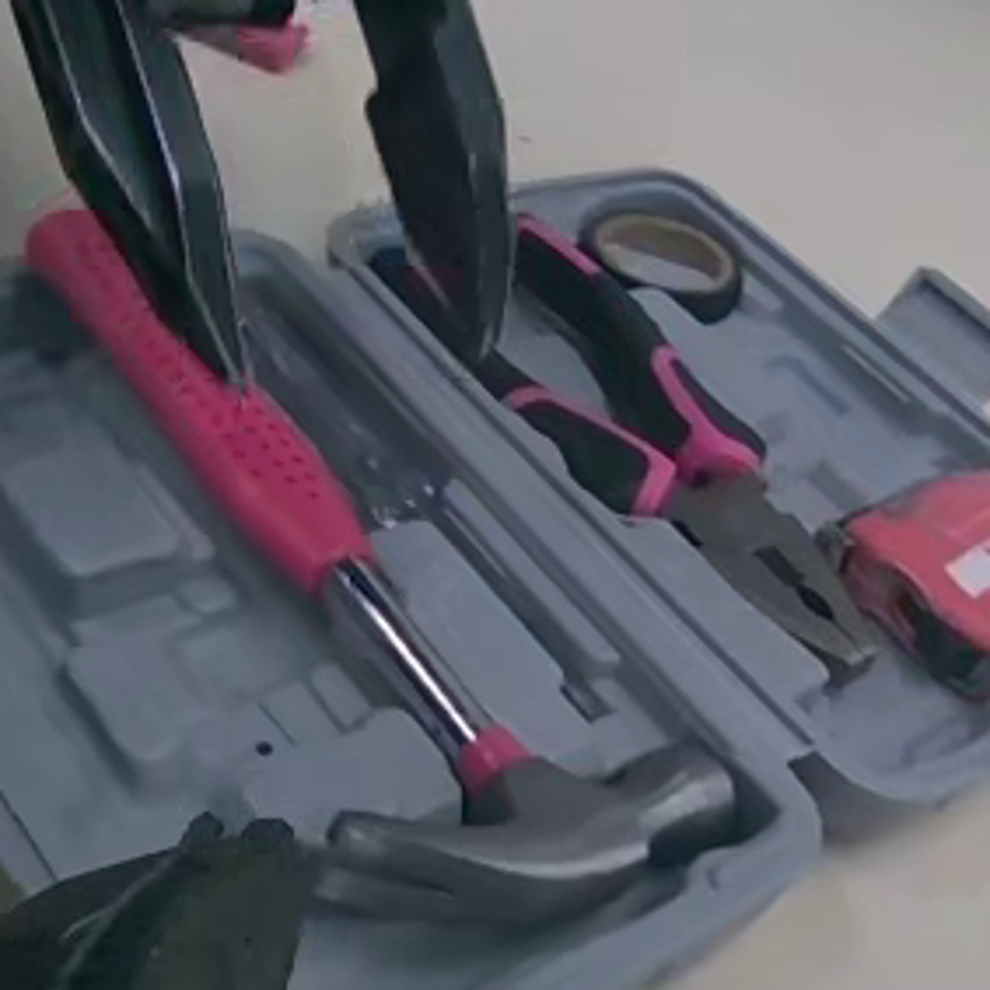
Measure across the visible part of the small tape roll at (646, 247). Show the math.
True span ≈ 4.6 cm
Opposite edges: (591, 221), (740, 292)
Span in pixels = √((740 - 591)² + (292 - 221)²) = 165 px
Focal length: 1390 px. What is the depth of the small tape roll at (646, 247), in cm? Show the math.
Distance = focal length × true span / span in pixels = 1390 × 4.6 / 165 = 38.8 cm
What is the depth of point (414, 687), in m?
0.25
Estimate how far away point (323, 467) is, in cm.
27.3
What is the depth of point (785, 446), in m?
0.34
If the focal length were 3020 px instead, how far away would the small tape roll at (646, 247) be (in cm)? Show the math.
Distance = focal length × true span / span in pixels = 3020 × 4.6 / 165 = 84.2 cm
